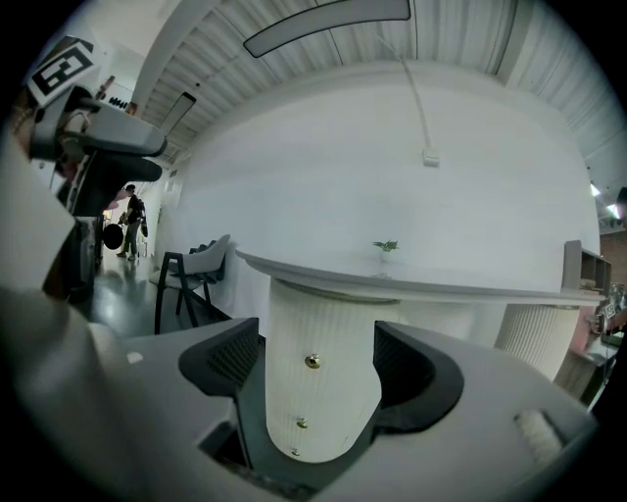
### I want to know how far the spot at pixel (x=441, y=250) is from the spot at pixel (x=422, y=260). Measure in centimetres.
10.1 centimetres.

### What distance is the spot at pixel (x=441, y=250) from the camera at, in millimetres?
555 millimetres.

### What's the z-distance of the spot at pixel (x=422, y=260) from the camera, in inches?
23.0 inches.

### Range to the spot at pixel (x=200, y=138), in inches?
64.3 inches.

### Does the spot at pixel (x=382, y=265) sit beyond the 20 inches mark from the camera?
Yes.

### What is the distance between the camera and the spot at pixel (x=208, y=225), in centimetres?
120.7 centimetres.

